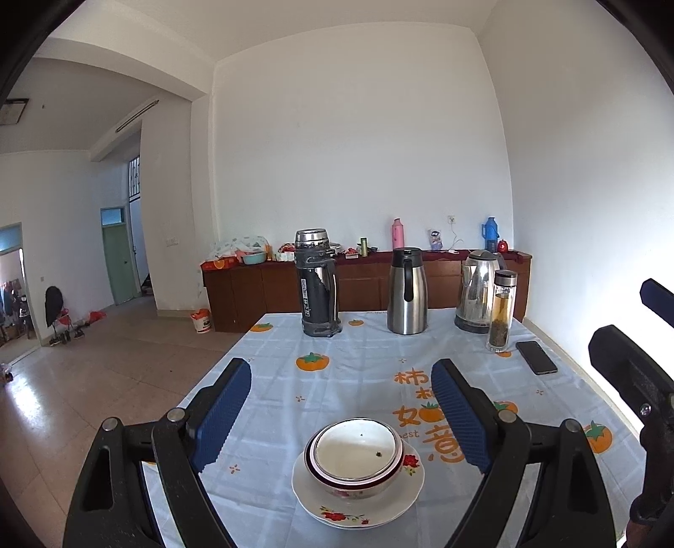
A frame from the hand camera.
[request] When you look at this photo, can you tell me which of the two, point (494, 258) or point (493, 386), is positioned farther away from the camera that took it?
[reply] Point (494, 258)
[request] depth of point (316, 294)
In metres, please.
[reply] Around 0.78 metres
[request] How far off is point (263, 94) from whoever took this picture? In metres, please.
[reply] Around 2.43 metres
[request] How far away from the viewer does point (357, 248) sit? In metres, please.
[reply] Around 2.70 metres
[request] Depth estimate for point (291, 199), please. In metres, please.
[reply] Around 2.78 metres
